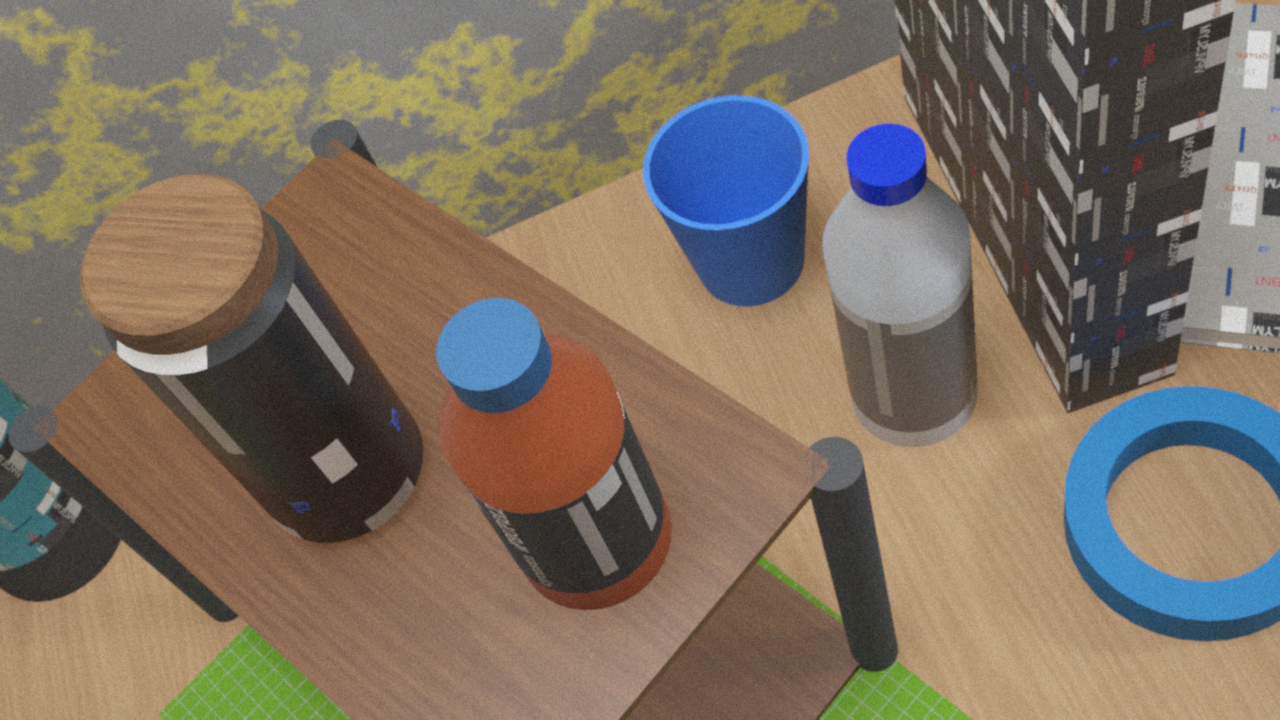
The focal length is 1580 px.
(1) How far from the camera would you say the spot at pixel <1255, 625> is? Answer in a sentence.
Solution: It's 65.5cm away.
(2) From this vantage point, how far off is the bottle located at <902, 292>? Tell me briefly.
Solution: Maybe 63.0cm.
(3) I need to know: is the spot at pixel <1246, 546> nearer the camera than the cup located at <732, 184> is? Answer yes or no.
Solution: yes
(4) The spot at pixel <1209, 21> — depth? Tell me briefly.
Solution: Around 52.7cm.
